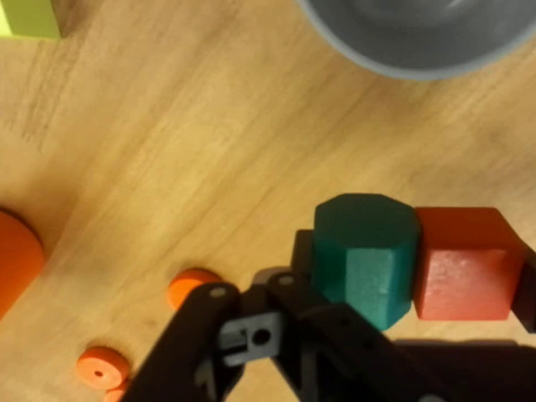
- A tool is carried from the red block at pixel x=471, y=257 straight over to the green block at pixel x=367, y=226. Does it head left or right in the picture?
[A] left
[B] right
- [A]
- If the photo were rotated 90 degrees clockwise, would the red block at pixel x=471, y=257 appear above or below the green block at pixel x=367, y=226?
[A] below
[B] above
- [A]
